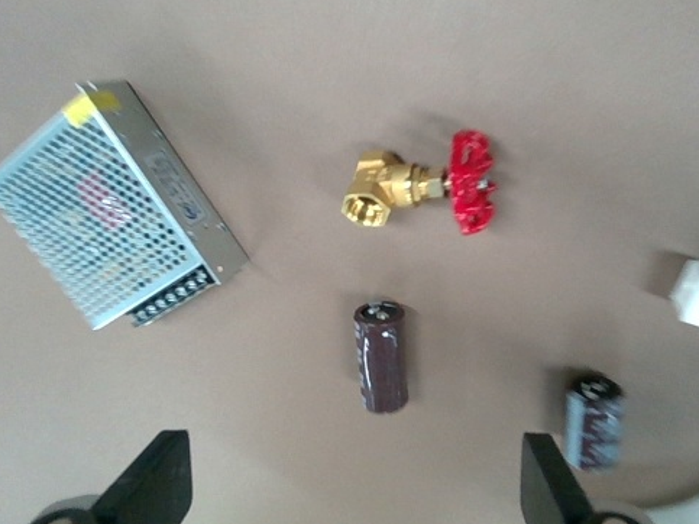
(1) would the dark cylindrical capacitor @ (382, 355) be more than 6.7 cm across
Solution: No.
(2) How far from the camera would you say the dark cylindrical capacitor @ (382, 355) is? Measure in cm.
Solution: 32.6 cm.
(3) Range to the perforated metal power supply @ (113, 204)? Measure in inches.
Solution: 12.5 in.
